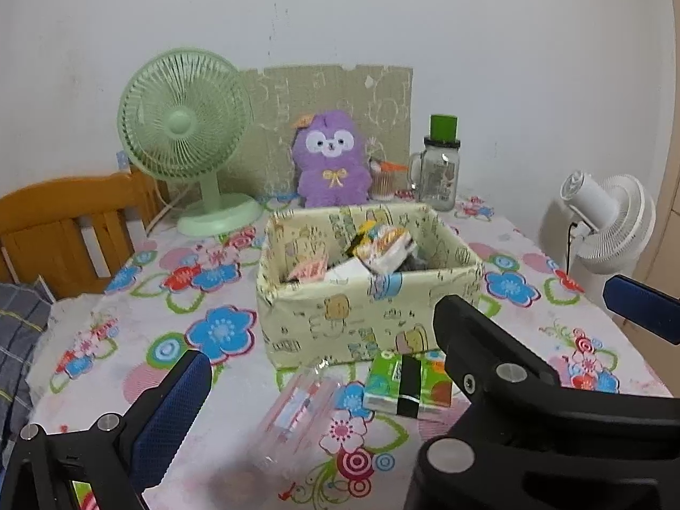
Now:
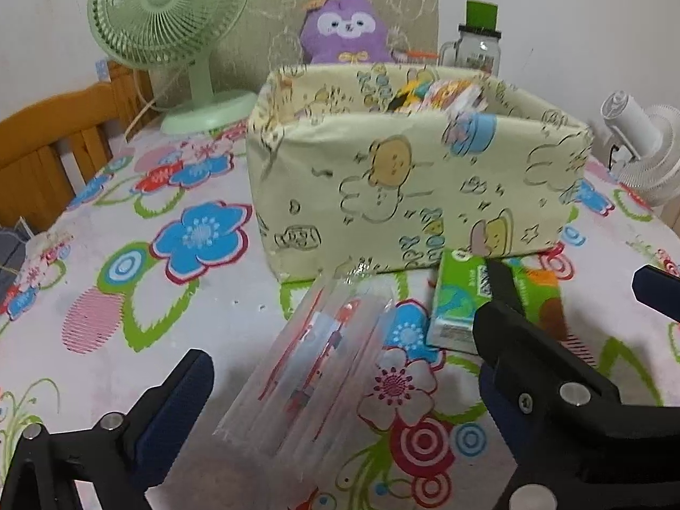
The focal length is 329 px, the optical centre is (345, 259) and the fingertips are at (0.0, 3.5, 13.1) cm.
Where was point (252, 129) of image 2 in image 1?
[259, 289]
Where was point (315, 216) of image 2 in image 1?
[296, 335]
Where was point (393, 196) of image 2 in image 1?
[340, 324]
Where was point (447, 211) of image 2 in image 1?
[376, 329]
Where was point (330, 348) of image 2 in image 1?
[303, 408]
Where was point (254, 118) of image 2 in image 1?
[261, 280]
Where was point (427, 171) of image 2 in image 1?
[360, 310]
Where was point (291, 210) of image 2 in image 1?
[282, 331]
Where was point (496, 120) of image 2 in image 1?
[402, 276]
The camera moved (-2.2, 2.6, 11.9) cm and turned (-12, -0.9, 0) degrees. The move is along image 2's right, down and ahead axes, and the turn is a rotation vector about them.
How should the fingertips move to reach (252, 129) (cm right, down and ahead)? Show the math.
In image 1: (259, 289)
Lens distortion: too large to triangulate
Depth: about 12.6 cm
Right of the camera: about -3.9 cm
Down from the camera: about -5.5 cm
From the fingertips = (right, down, depth) - fingertips = (-3.9, -5.5, 12.6) - (0.0, 3.5, 13.1) = (-3.9, -9.0, -0.5) cm
Between the fingers? no
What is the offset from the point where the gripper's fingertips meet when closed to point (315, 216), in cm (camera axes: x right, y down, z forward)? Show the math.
In image 1: (296, 335)
Lens distortion: small
Corrected for the turn = (296, 335) rotated by (12, 0.9, 0) degrees = (302, 265)
Disparity in y = 265 - 216 = 49 px
Pixels from centre = 265 - 259 = 6 px
Depth = (focal length * move down - pixels from centre * move ahead) / disparity = (329 * 2.6 - 6 * 11.9) / 49 = (855.4 - 71.4) / 49 = 784 / 49 = 16.0 cm
Right of the camera = (x - centre x) * depth / focal length = (315 - 345) * 16.0 / 329 = -1.5 cm
Down from the camera = (y - centre y) * depth / focal length = (216 - 259) * 16.0 / 329 = -2.1 cm
From the fingertips = (right, down, depth) - fingertips = (-1.5, -2.1, 16.0) - (0.0, 3.5, 13.1) = (-1.5, -5.6, 2.9) cm
Between the fingers? no
